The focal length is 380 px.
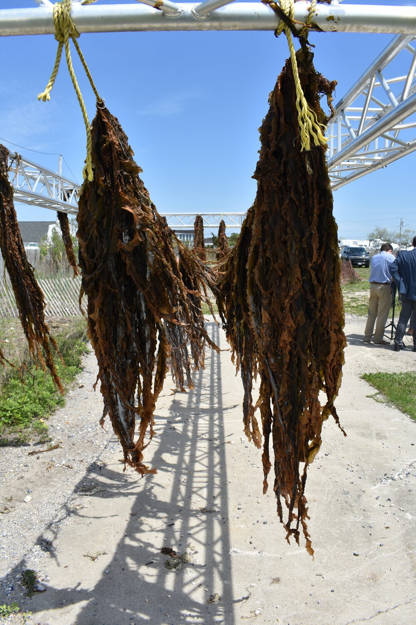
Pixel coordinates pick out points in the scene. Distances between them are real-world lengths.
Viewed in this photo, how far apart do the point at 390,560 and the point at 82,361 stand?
618 cm

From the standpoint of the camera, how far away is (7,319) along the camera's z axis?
32.5ft

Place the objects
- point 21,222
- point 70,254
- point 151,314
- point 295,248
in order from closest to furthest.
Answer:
1. point 295,248
2. point 151,314
3. point 70,254
4. point 21,222

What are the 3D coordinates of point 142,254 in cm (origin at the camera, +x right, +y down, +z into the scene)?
(-34, -30, 199)

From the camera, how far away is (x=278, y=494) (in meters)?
2.11

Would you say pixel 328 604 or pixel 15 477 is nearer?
pixel 328 604

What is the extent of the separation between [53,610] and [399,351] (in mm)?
7805

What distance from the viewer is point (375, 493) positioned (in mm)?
3535

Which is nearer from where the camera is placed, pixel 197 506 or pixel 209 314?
pixel 197 506

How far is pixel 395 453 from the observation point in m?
4.18

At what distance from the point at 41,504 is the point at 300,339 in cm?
311

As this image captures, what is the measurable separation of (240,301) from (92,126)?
47.6 inches

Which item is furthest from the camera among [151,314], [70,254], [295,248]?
[70,254]

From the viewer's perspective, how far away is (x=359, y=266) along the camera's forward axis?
27.4m

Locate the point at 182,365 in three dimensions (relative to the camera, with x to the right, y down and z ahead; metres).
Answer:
(-0.31, 0.63, 4.55)

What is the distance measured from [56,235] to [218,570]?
1518 cm

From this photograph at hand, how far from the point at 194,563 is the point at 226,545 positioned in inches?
11.8

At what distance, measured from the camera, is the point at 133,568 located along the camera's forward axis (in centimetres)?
282

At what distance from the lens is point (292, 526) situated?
334cm

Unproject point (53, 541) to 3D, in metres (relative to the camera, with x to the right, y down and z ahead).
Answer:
(-1.25, 1.85, 3.07)

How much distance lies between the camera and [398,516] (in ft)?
10.6

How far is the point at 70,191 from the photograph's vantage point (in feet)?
21.3
